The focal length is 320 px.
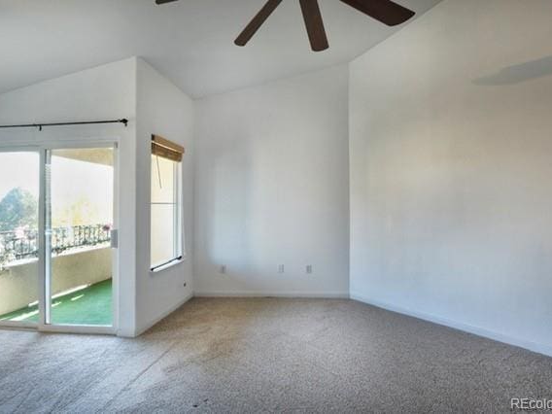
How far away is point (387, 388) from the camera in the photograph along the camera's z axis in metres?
2.30

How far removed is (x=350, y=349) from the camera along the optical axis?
2.94 m

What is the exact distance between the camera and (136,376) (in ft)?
8.15

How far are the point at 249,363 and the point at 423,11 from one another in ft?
13.7

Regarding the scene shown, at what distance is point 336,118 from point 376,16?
2.62 meters

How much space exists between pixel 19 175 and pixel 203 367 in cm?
298

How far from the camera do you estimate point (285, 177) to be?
15.3 feet

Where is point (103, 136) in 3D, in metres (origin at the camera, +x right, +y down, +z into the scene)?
(-1.79, -0.73, 3.29)

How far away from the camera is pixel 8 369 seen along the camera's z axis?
103 inches

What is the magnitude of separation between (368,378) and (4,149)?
173 inches

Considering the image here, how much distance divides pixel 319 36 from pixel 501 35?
2.17 metres

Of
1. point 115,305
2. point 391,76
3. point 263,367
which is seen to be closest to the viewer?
point 263,367

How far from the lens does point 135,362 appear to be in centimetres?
272

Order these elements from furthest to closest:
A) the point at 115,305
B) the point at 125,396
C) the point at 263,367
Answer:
the point at 115,305, the point at 263,367, the point at 125,396

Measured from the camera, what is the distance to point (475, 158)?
3267 mm

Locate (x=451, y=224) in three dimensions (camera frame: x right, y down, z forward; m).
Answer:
(1.93, 0.19, 3.47)

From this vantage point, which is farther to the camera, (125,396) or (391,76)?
(391,76)

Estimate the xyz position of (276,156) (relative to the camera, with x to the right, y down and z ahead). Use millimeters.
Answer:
(8, -740, 4676)

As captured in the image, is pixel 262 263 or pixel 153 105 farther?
pixel 262 263

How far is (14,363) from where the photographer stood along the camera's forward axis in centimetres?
272

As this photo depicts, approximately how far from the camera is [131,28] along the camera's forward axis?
2766 mm

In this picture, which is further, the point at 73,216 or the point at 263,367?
the point at 73,216

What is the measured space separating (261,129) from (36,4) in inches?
113
